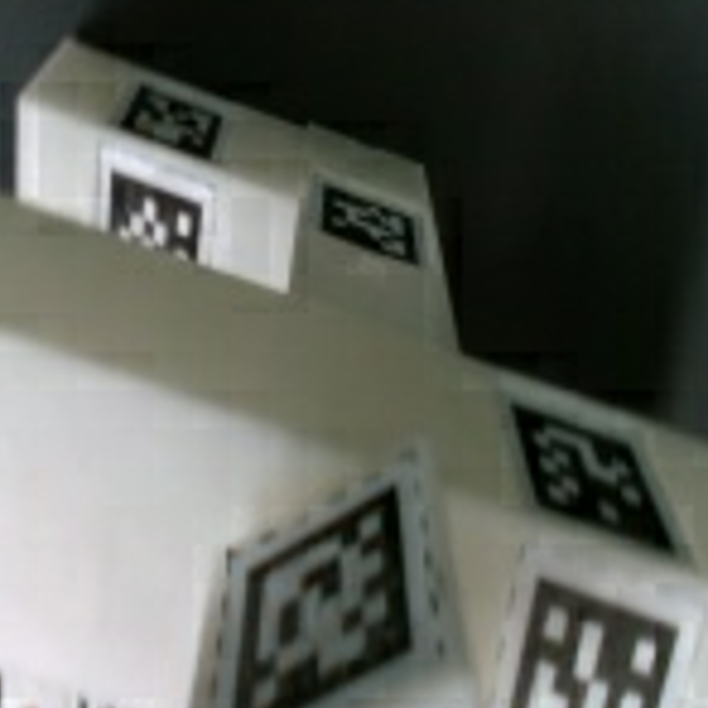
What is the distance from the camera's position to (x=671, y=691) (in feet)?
0.381

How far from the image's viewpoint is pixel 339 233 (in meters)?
0.163

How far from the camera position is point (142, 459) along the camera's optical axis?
0.103 metres

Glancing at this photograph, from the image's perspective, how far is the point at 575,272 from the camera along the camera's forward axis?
20.6cm

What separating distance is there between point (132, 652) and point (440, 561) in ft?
0.161

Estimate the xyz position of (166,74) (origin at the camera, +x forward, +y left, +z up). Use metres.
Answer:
(0.195, 0.049, 0.041)

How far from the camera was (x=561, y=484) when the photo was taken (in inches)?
4.65

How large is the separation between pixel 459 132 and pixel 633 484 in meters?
0.088

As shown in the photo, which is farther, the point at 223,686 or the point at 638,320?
the point at 638,320

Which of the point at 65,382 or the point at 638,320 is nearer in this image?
the point at 65,382

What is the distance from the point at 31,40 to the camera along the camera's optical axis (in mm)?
192

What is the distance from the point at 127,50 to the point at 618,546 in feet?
0.458

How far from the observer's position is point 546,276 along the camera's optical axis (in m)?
0.207

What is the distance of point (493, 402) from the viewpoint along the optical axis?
0.418 ft

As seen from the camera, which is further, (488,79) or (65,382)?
(488,79)

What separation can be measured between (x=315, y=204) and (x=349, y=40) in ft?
0.119

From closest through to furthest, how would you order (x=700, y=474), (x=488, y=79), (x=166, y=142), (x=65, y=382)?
(x=65, y=382), (x=700, y=474), (x=166, y=142), (x=488, y=79)

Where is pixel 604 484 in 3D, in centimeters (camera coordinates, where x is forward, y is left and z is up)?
(12.2, -3.9, -1.2)

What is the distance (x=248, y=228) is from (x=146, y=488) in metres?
0.077

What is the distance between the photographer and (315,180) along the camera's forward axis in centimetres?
17.8

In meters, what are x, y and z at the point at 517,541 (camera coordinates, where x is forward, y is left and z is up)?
(0.110, -0.024, -0.015)

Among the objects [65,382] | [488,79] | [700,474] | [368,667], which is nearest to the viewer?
[368,667]
